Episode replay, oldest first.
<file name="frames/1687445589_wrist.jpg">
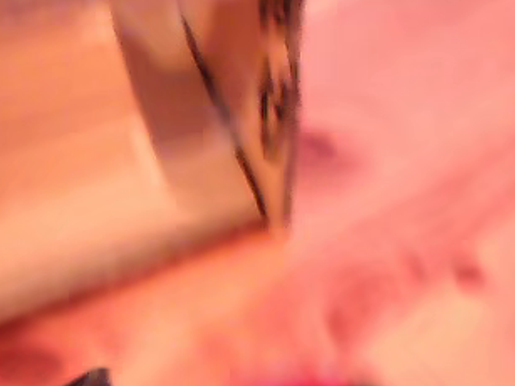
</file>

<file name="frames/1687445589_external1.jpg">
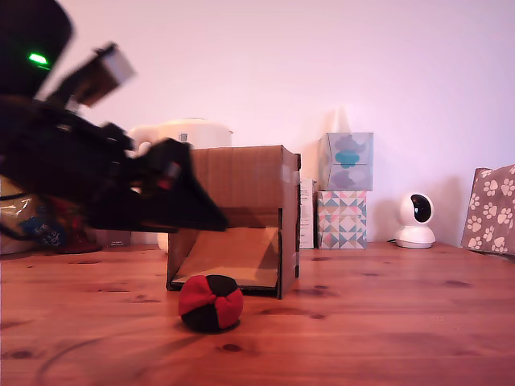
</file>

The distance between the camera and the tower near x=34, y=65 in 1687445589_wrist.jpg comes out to 32.3 cm.
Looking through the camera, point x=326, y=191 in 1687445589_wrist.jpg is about 28.8 cm away.
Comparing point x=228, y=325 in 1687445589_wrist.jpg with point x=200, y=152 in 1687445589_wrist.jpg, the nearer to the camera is point x=228, y=325 in 1687445589_wrist.jpg.
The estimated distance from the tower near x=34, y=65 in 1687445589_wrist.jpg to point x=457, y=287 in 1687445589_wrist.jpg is 19.5 cm.
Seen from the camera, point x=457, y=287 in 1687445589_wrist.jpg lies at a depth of 25.7 cm.
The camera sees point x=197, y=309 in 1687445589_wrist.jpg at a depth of 24.9 cm.
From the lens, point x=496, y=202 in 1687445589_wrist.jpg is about 28.6 cm away.
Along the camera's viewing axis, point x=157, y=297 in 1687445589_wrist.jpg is 25.2 cm out.
